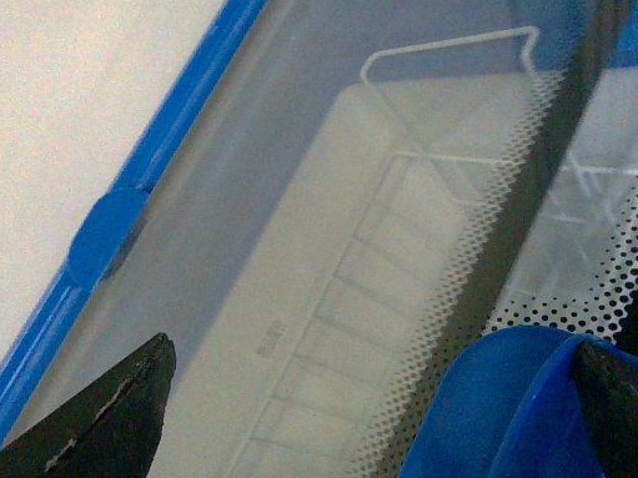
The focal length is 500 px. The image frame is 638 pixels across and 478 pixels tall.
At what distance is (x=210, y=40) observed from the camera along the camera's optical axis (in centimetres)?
41.3

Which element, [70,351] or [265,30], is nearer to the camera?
[70,351]

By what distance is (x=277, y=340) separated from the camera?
1.427 feet

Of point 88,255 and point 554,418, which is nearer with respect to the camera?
point 554,418

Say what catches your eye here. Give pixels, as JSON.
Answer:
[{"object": "lid", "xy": [526, 258]}]

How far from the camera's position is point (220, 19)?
0.418 meters

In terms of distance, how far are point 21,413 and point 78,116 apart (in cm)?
21.8

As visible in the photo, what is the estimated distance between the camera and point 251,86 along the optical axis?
388mm

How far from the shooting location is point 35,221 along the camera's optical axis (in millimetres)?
377

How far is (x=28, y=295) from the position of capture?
37.8cm

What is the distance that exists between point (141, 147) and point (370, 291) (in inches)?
9.61

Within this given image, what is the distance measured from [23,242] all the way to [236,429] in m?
0.225

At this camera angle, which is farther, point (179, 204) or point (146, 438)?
point (179, 204)

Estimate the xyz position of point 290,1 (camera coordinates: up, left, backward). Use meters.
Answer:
(0.182, 0.022, -0.385)

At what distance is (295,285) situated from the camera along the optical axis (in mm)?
438

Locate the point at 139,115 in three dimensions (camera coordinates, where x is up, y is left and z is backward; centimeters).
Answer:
(10.1, 14.8, -41.3)

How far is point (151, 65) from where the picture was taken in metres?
0.414

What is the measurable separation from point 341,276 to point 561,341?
1.212 feet
